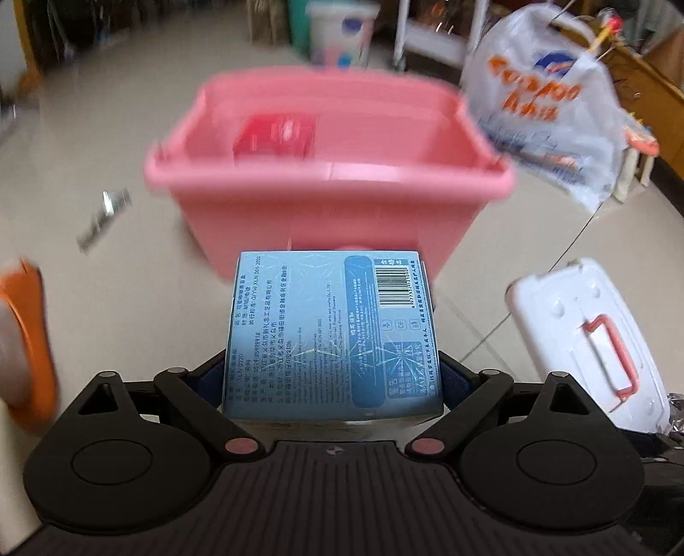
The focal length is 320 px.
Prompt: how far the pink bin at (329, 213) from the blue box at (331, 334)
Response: 129 mm.

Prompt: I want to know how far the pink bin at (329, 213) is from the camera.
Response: 233 mm.

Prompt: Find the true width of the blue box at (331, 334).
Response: 83 mm.

